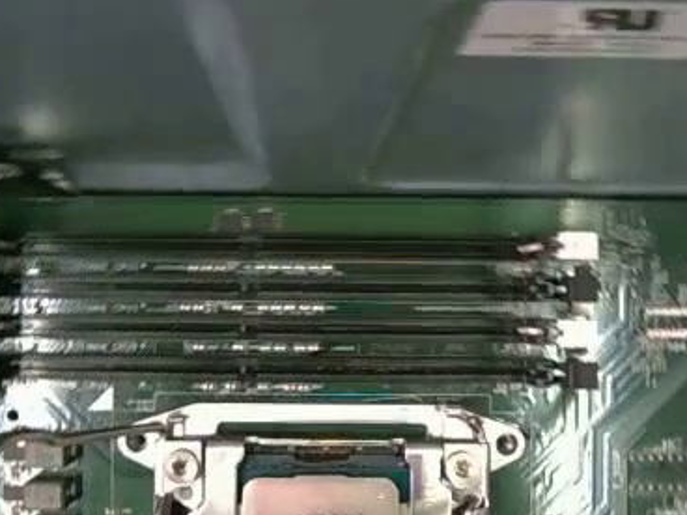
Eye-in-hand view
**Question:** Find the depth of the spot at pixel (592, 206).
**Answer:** Looks like 195 millimetres.

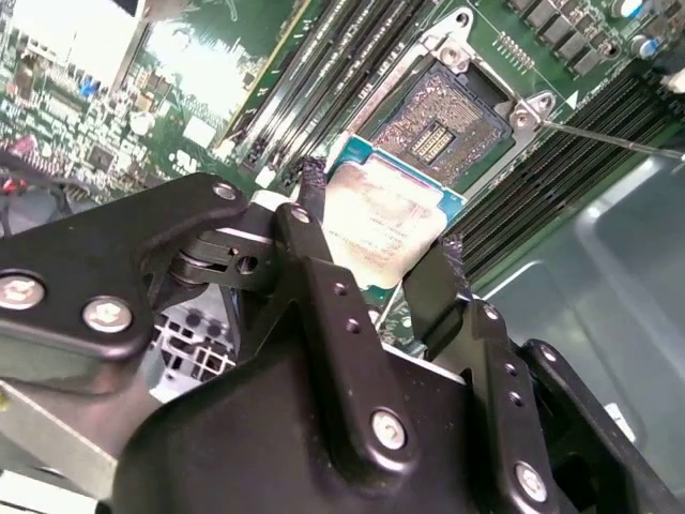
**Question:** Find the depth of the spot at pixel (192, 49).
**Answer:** Looks like 191 millimetres.

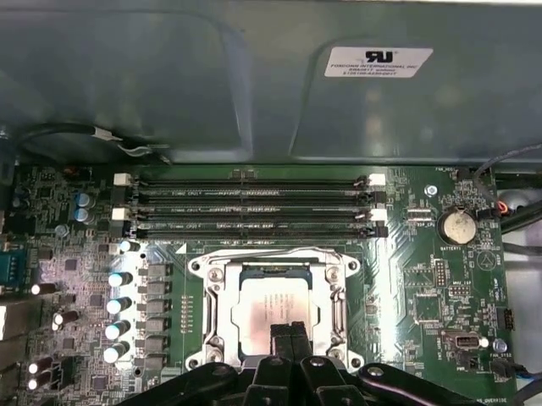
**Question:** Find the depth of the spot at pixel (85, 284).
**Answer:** Looks like 198 millimetres.

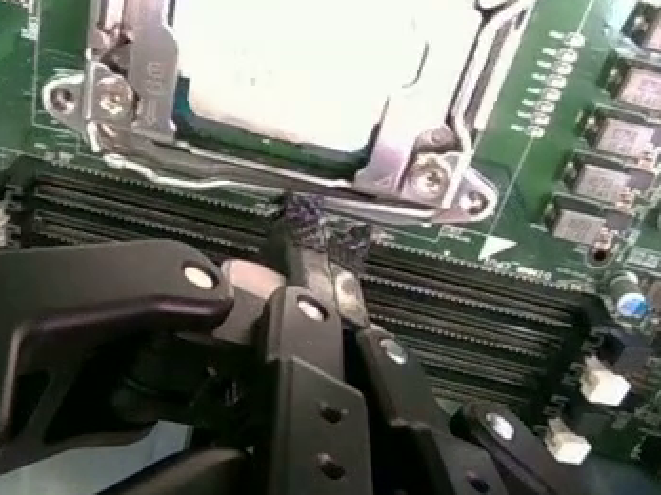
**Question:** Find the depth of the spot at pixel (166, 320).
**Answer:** Looks like 102 millimetres.

